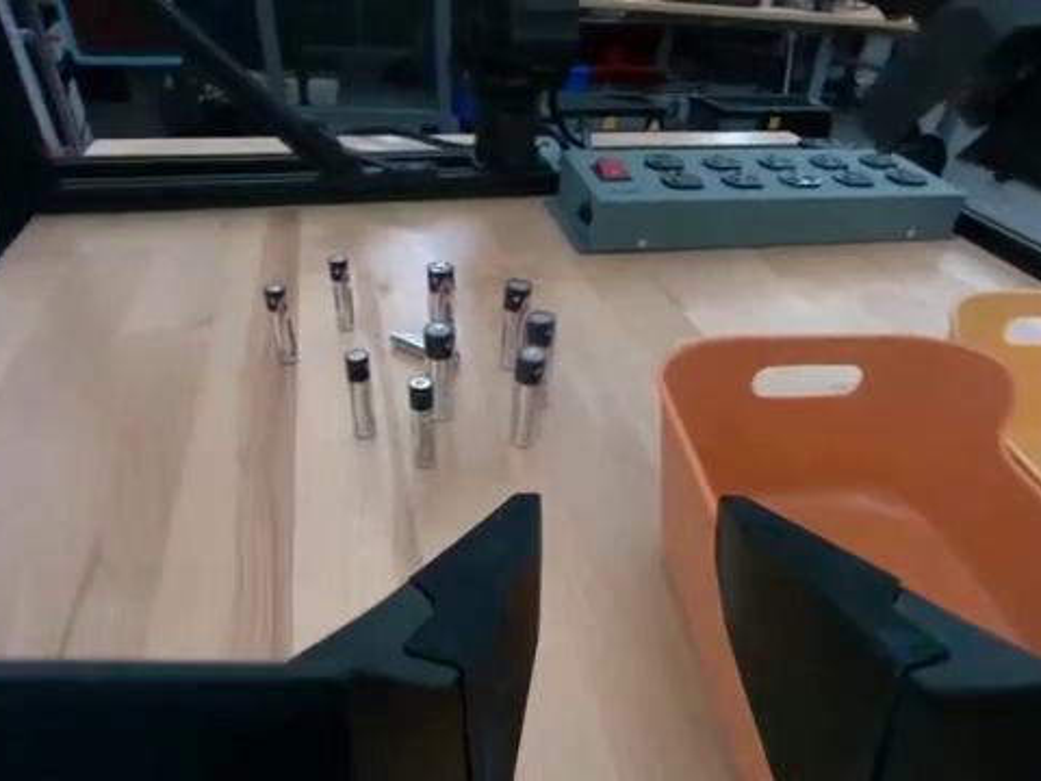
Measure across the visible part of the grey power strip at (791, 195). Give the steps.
Real size ≈ 33.0 cm
Edge pixels: (549, 202), (959, 191)
Apparent size = √((959 - 549)² + (202 - 191)²) = 410 px
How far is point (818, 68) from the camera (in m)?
2.913
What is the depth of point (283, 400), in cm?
34.6
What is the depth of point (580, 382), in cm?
37.6
